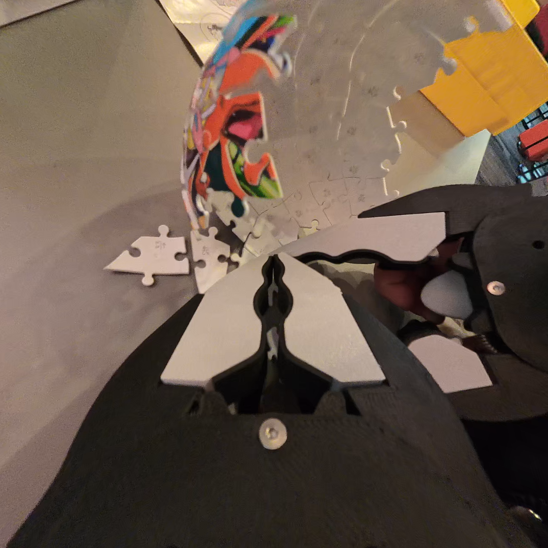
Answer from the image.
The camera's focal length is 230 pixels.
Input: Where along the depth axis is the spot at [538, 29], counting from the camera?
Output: about 134.9 centimetres
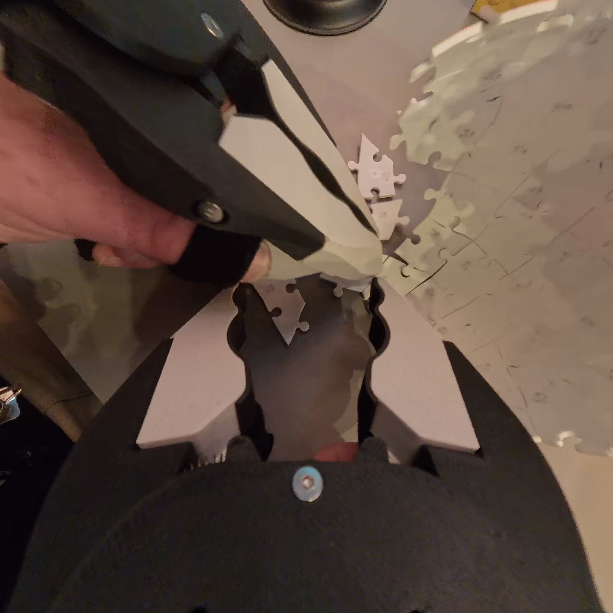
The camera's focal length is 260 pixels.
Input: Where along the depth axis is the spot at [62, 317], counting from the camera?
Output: about 14.8 centimetres
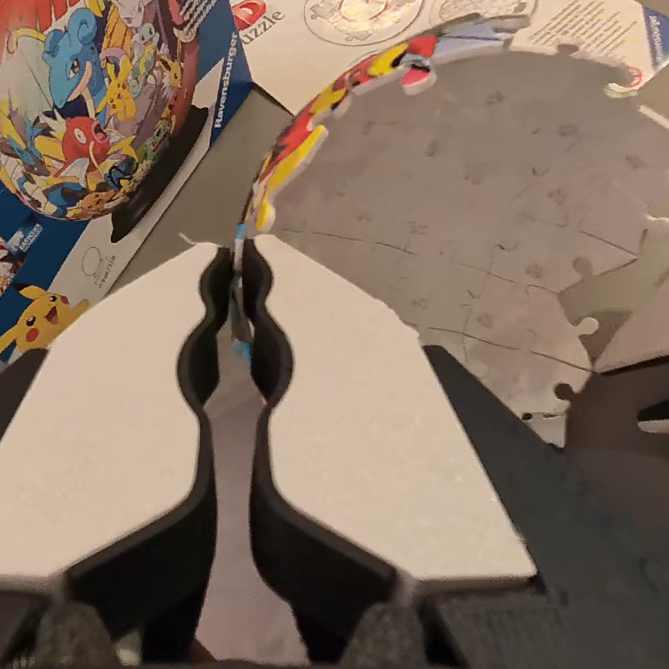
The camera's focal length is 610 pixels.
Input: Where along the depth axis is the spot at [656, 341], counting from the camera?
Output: about 18.2 centimetres
